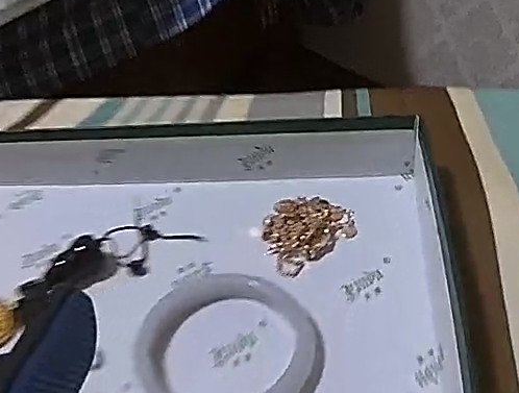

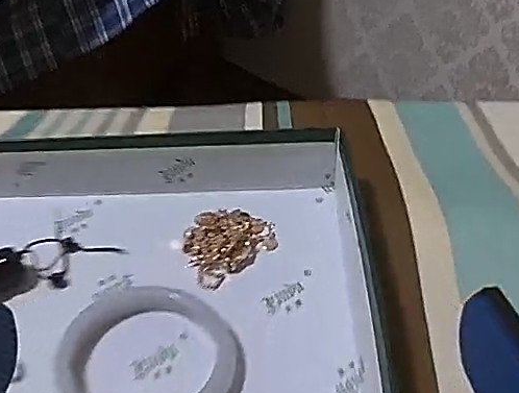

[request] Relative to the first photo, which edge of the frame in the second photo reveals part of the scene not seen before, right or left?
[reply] Right
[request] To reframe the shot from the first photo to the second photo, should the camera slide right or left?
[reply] Right
